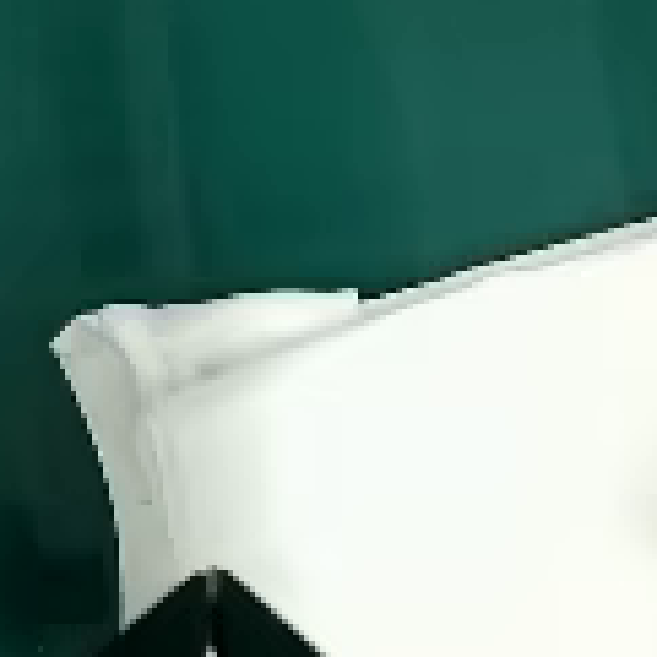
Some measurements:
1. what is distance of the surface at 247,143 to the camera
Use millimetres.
461
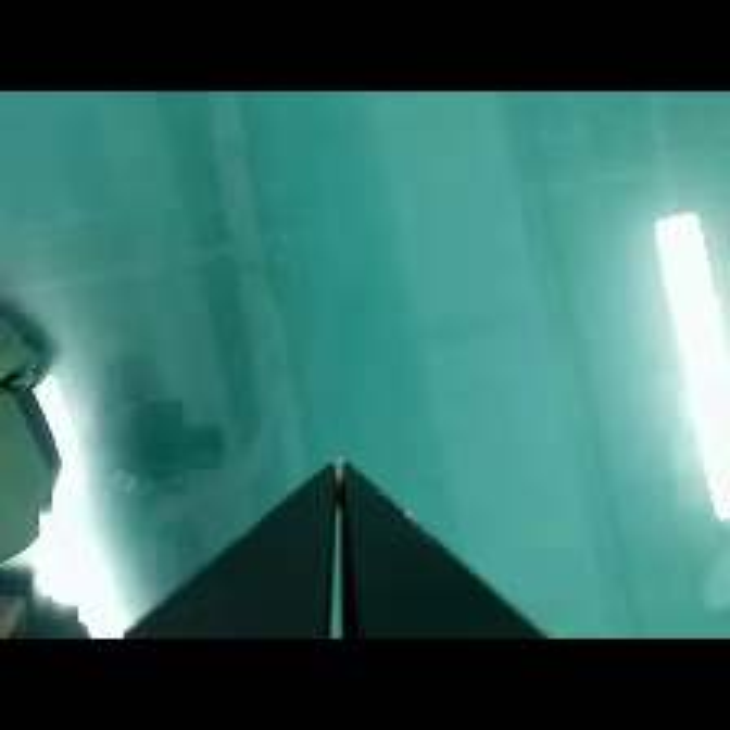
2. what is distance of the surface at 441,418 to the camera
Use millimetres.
455
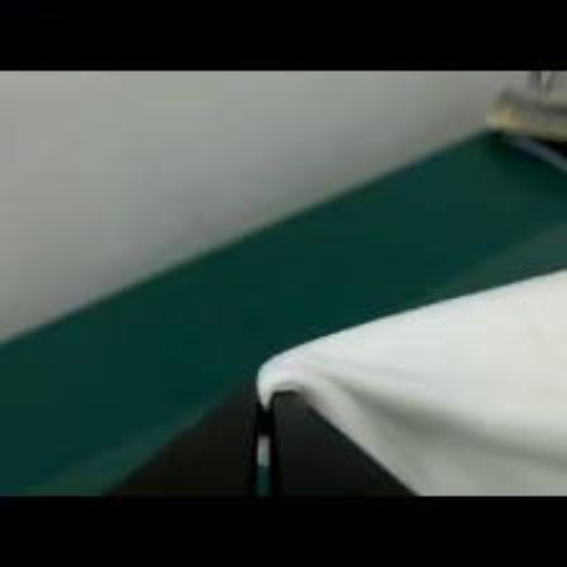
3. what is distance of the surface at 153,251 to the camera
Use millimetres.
845
